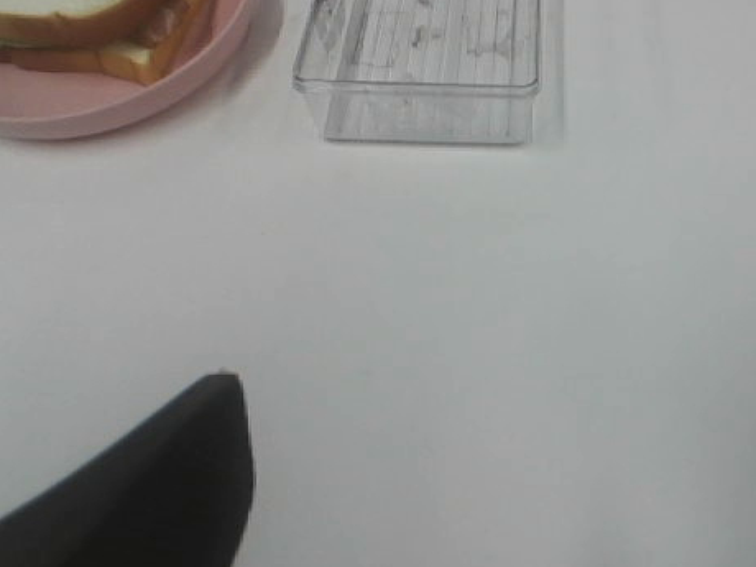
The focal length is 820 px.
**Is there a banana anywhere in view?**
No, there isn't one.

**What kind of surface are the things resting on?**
They are resting on a plain, smooth white surface.

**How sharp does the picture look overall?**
The picture looks somewhat soft and grainy, without crisp fine detail.

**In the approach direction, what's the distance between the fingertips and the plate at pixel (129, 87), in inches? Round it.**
15 inches

